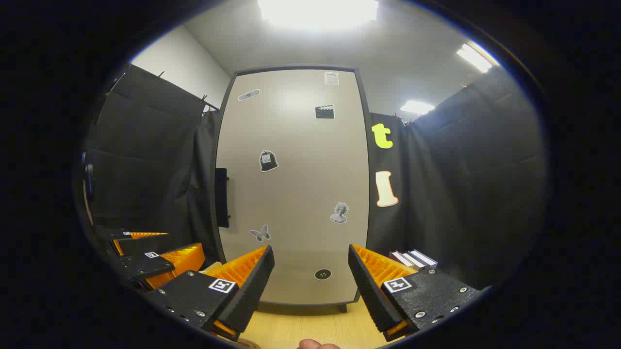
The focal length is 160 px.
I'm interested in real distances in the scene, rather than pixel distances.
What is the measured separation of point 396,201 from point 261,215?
95.2 centimetres

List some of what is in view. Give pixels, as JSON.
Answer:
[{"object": "wooden table", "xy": [310, 325]}]

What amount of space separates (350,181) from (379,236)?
92.2 centimetres

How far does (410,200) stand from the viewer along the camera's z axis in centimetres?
84.5

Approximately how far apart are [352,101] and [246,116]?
0.26 meters

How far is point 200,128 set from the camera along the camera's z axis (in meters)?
1.04

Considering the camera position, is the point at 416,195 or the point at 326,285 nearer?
the point at 326,285

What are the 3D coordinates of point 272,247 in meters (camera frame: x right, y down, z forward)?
(-0.085, 0.176, 0.308)

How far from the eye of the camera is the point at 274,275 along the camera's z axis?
30.5cm

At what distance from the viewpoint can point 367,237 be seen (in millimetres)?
303

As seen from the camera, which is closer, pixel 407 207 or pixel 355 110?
pixel 355 110

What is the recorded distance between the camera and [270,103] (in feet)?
1.07

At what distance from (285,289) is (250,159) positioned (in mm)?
386

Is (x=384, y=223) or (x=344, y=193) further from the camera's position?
(x=384, y=223)

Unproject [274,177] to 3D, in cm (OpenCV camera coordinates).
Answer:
(-7.6, -0.2, 31.6)

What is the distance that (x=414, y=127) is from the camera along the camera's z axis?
89.2 centimetres

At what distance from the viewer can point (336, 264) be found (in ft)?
1.00

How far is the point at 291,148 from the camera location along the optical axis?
0.32m
